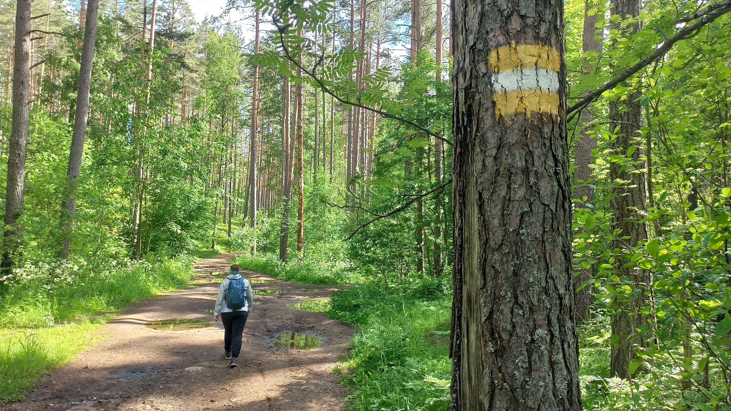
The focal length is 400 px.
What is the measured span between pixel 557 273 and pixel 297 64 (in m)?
1.86

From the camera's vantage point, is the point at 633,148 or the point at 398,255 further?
the point at 398,255

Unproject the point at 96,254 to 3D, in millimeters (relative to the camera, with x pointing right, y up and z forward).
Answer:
(-7823, -1436, 11594)

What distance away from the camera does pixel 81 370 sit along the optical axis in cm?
596

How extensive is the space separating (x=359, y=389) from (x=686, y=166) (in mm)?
4689

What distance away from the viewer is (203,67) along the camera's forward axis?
35.8m

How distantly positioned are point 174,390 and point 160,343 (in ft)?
7.27

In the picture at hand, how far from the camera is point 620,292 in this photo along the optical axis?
2.61m

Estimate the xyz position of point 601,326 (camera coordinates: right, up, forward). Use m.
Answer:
(3.28, -1.68, 5.53)

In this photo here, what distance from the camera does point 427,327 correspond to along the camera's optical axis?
7559 mm

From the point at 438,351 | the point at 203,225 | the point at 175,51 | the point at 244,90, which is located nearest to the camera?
the point at 438,351

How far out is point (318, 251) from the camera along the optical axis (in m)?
21.3

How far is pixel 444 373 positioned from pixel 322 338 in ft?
13.2

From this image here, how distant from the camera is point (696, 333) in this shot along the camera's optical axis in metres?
2.87

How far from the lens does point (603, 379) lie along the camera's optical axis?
335 centimetres

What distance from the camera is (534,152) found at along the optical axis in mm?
1541

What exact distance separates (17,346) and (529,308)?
774 cm

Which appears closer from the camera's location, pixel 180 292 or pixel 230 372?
pixel 230 372

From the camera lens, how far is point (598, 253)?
3.21 meters

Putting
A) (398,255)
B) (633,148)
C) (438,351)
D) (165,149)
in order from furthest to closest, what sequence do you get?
1. (165,149)
2. (398,255)
3. (438,351)
4. (633,148)

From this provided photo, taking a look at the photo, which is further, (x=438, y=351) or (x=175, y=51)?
(x=175, y=51)

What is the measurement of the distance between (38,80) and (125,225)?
20.9m

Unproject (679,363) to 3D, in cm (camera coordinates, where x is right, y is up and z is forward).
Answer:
(224, -113, 285)
